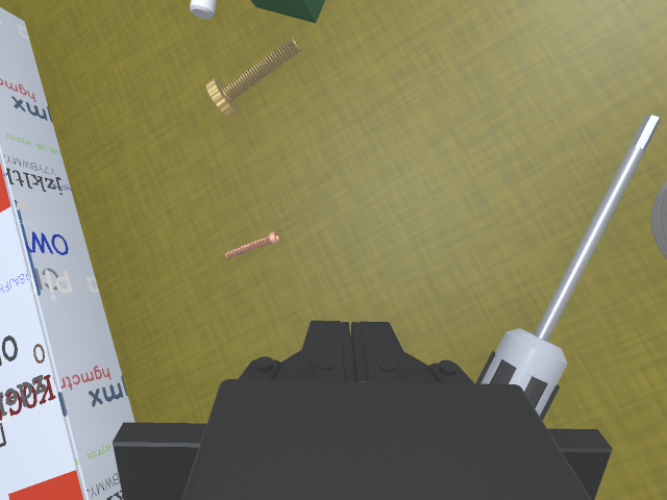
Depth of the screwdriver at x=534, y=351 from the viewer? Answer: about 12.3 cm
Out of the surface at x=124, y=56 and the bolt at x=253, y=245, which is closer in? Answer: the bolt at x=253, y=245
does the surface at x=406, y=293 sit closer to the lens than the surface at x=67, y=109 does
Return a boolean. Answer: true
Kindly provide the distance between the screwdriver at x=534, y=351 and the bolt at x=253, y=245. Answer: about 10.0 cm
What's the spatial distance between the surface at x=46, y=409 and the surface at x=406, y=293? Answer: about 13.2 cm
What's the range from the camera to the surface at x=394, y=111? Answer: about 15.9 cm
